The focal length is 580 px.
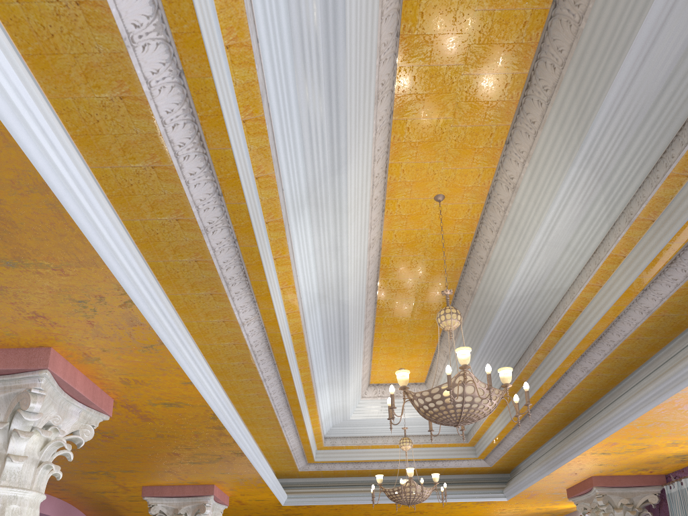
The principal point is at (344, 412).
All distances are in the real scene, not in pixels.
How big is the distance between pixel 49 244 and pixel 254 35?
140 centimetres

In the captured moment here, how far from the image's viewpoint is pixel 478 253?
223 inches

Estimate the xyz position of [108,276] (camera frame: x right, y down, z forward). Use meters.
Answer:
(-1.23, -0.71, 2.99)

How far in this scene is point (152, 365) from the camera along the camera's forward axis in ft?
13.5

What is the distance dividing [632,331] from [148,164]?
412 cm

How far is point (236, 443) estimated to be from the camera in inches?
244

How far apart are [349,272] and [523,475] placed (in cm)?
514

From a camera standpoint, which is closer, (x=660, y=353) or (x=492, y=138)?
(x=492, y=138)

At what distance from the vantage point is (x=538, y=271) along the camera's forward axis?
5262 mm

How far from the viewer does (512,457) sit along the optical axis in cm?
952

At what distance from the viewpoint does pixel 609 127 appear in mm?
3679

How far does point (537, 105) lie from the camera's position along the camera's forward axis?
12.9 ft

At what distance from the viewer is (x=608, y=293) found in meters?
4.79

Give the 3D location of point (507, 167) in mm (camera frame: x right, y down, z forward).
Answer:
(1298, -1944, 4565)

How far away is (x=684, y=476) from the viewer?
7.68 m

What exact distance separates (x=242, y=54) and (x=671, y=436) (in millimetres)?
5730

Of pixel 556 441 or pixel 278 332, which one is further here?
pixel 556 441

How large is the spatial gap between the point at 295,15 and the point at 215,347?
2828 millimetres

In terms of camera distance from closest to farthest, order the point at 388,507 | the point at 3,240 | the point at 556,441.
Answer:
the point at 3,240 < the point at 556,441 < the point at 388,507

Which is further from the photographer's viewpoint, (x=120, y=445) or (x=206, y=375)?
(x=120, y=445)

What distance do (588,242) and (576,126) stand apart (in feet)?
3.65

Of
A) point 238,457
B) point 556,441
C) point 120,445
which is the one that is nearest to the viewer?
point 120,445

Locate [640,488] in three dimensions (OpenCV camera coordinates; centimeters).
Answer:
(429, 110, 832)
